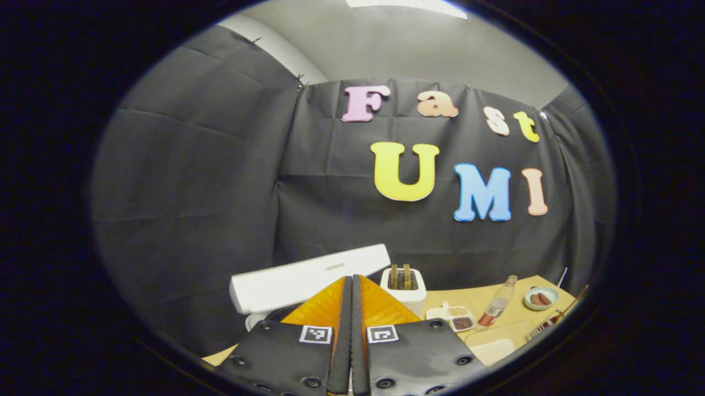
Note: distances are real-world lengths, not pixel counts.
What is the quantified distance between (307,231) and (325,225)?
0.358ft

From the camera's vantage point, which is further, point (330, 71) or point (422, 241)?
point (330, 71)

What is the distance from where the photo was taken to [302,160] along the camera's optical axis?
97.8 cm

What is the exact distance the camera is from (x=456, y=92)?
2.612 ft

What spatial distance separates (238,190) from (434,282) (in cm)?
109.9

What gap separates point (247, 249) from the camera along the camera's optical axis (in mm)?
750

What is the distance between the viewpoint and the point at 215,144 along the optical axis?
1.856 feet

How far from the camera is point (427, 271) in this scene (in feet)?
2.449

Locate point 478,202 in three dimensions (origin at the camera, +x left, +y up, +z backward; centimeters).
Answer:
(-62.3, -0.7, -72.2)

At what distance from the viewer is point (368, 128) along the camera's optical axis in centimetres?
92.3

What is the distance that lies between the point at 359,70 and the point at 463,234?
10.259 feet

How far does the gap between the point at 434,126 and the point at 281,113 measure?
0.960 m

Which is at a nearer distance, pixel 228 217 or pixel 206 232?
pixel 206 232

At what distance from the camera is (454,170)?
0.770 m

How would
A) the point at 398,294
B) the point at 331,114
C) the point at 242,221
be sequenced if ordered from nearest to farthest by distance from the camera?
the point at 398,294 → the point at 242,221 → the point at 331,114

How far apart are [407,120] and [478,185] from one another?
1.842ft

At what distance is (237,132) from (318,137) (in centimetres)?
48.3

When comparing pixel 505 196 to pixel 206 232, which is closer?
pixel 206 232

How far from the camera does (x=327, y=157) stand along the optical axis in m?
0.945

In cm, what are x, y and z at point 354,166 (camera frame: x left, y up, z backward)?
(-0.2, 20.1, -89.6)

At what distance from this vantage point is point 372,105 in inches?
37.20

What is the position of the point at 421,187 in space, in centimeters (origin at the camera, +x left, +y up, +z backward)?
(-32.1, 7.4, -79.6)

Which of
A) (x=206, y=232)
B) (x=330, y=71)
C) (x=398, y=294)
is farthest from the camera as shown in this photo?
(x=330, y=71)
